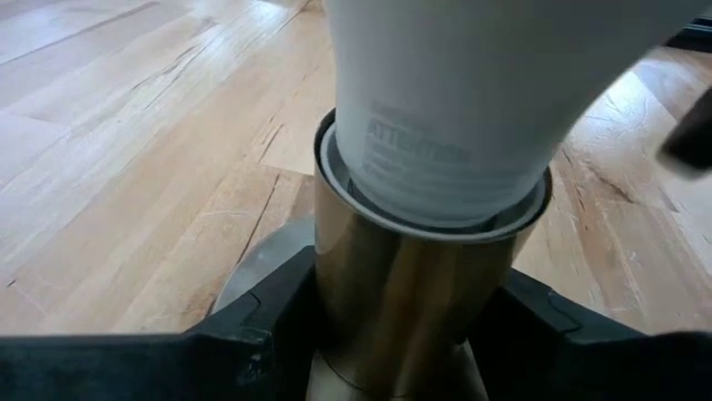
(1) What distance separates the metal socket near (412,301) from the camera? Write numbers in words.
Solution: sixty-six millimetres
